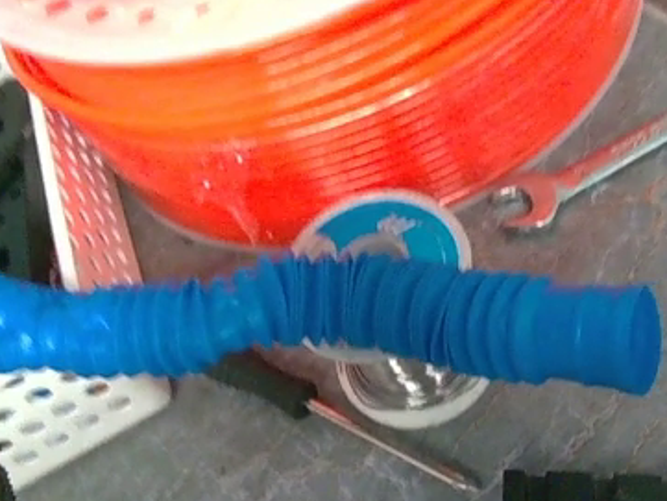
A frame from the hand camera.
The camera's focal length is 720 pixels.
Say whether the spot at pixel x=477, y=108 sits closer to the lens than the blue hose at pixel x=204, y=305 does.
No
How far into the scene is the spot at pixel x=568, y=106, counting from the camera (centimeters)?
30.6cm
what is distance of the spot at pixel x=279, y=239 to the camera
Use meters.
0.311m
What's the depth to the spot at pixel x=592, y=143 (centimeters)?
30.8cm
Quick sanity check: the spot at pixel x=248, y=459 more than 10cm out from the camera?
Yes
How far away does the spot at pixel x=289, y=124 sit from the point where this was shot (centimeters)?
25.8cm
